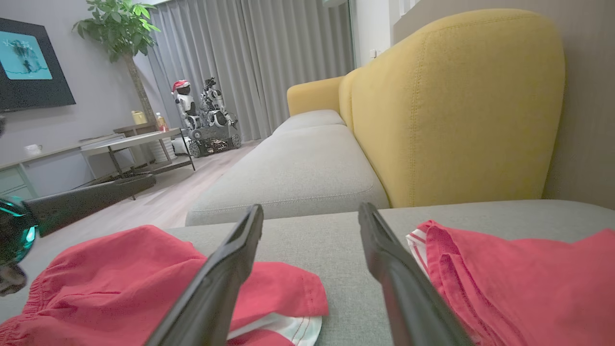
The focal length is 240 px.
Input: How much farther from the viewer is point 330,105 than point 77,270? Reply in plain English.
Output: About 2.44 m.
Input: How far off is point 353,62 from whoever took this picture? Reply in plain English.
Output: About 3.35 m.
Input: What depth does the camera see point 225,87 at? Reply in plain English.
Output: Estimated at 3.58 m.
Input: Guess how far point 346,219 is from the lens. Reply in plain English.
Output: Roughly 0.40 m from the viewpoint.
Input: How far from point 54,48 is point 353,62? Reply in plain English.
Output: About 3.37 m apart.
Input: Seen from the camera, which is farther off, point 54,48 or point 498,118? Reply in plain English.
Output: It's point 54,48.
